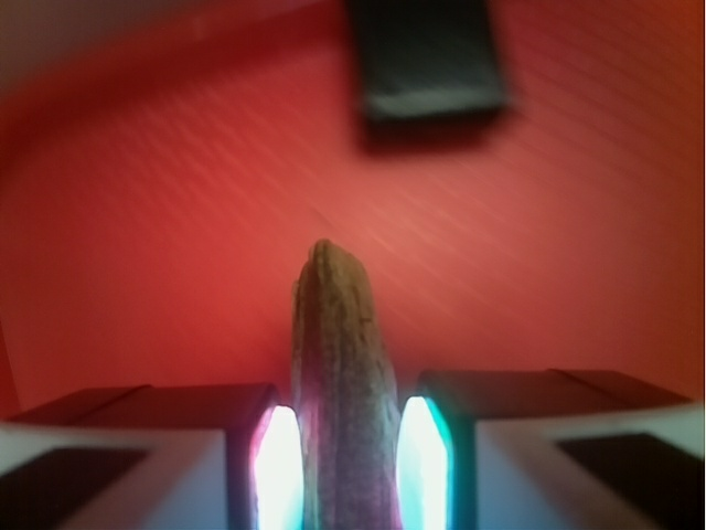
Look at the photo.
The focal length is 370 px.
Q: Work out how far point (695, 375) is from the camera's viewpoint.
A: 3.8 inches
Q: Please tell me the depth of point (201, 242) as seen from the camera.
A: 4.4 inches
Q: Find the depth of point (408, 166).
A: 4.2 inches
Q: Which has more distance from the camera: point (126, 275) or point (455, 51)?
A: point (126, 275)
Q: Taking depth into account, what's the distance between point (201, 242) and point (126, 275)?
A: 1.1 inches
Q: Checking: how far is point (687, 212) from my camera right now?
A: 3.9 inches
Q: Please determine how far apart point (108, 235) and point (695, 375) are.
A: 7.4 inches
